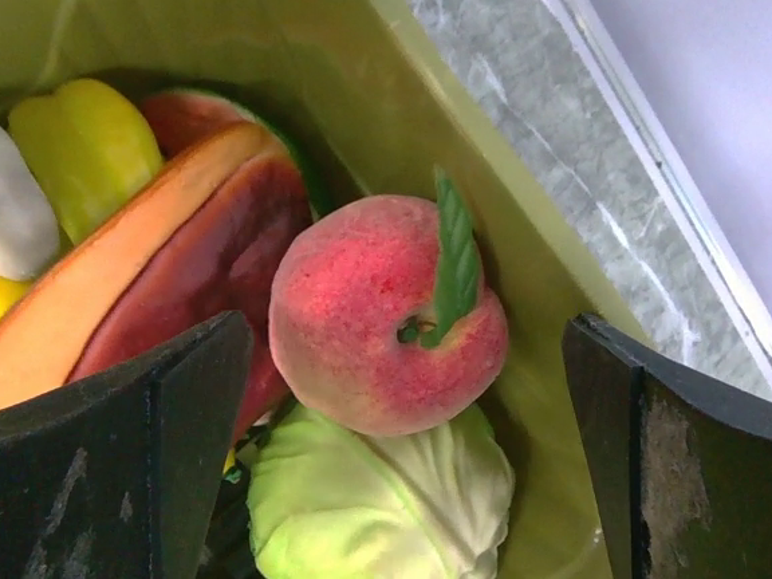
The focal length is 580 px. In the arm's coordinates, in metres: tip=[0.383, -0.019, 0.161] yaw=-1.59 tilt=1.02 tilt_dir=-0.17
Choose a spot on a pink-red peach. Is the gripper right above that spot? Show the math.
Pink-red peach: at (386, 385)
Spot straight below the gripper: (402, 327)
Offset right in the image ≈ -0.004 m
Offset up in the image ≈ -0.016 m
Image right, in the arm's axes = (cos(yaw), sin(yaw)) = (cos(-1.59), sin(-1.59)) = (-0.019, -1.000)
Image up, in the arm's axes = (-sin(yaw), cos(yaw)) = (1.000, -0.019)
Move = offset right × image right + offset up × image up = -0.004 × (-0.019, -1.000) + (-0.016) × (1.000, -0.019) = (-0.016, 0.004) m
Goal = tip + move = (0.383, -0.019) + (-0.016, 0.004) = (0.367, -0.015) m
Length of the move = √((-0.016)² + 0.004²) = 0.016 m
Lined up (within 0.02 m)? 0.016 < 0.02, so yes
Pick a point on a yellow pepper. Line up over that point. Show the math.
Yellow pepper: at (79, 129)
Spot straight below the gripper: (402, 327)
Offset right in the image ≈ -0.103 m
Offset up in the image ≈ 0.068 m
Image right, in the arm's axes = (cos(yaw), sin(yaw)) = (cos(-1.59), sin(-1.59)) = (-0.019, -1.000)
Image up, in the arm's axes = (-sin(yaw), cos(yaw)) = (1.000, -0.019)
Move = offset right × image right + offset up × image up = -0.103 × (-0.019, -1.000) + 0.068 × (1.000, -0.019) = (0.070, 0.102) m
Goal = tip + move = (0.383, -0.019) + (0.070, 0.102) = (0.453, 0.083) m
Length of the move = √(0.070² + 0.102²) = 0.124 m
Lined up before moving (within 0.02 m)? 0.124 ≥ 0.02, so no
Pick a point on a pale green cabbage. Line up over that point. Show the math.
Pale green cabbage: at (375, 508)
Spot straight below the gripper: (402, 327)
Offset right in the image ≈ -0.001 m
Offset up in the image ≈ -0.057 m
Image right, in the arm's axes = (cos(yaw), sin(yaw)) = (cos(-1.59), sin(-1.59)) = (-0.019, -1.000)
Image up, in the arm's axes = (-sin(yaw), cos(yaw)) = (1.000, -0.019)
Move = offset right × image right + offset up × image up = -0.001 × (-0.019, -1.000) + (-0.057) × (1.000, -0.019) = (-0.057, 0.002) m
Goal = tip + move = (0.383, -0.019) + (-0.057, 0.002) = (0.326, -0.017) m
Length of the move = √((-0.057)² + 0.002²) = 0.057 m
Lined up before moving (within 0.02 m)? 0.057 ≥ 0.02, so no
